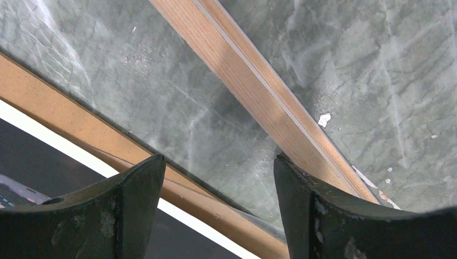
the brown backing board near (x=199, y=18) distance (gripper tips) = 0.081 meters
